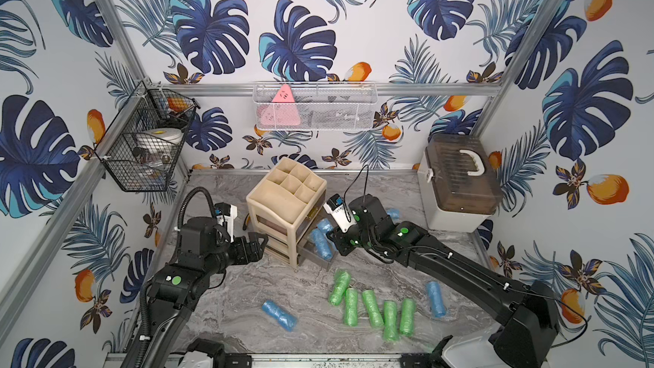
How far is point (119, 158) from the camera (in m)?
0.77
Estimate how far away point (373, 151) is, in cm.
121.3
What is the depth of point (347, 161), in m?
1.26
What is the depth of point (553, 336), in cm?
45.5
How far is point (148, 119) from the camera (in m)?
0.99
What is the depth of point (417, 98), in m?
1.01
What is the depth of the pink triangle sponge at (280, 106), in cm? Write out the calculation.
Real size ≈ 12.2 cm
Edges: (280, 87), (280, 126)
Apparent size = 126 - 87 = 39 px
Focal length ≈ 280 px
Distance = focal length · real size / apparent size = 280 · 12.2 / 39 = 87.6 cm
